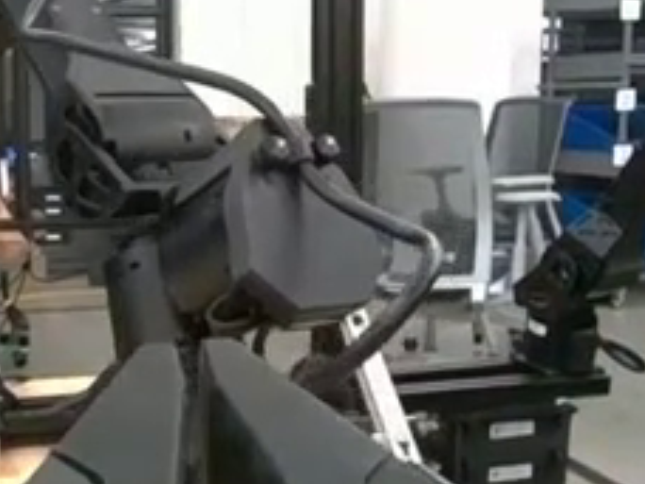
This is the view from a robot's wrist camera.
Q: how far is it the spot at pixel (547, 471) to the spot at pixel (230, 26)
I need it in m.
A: 4.112 metres
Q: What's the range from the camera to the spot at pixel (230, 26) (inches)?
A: 188.6 inches
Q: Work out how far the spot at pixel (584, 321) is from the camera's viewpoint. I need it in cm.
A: 98.9 centimetres
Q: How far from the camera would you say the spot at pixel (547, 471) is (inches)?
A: 38.2 inches
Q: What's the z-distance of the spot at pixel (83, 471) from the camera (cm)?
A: 7.0 centimetres
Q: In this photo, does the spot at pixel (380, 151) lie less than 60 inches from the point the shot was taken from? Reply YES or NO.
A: NO
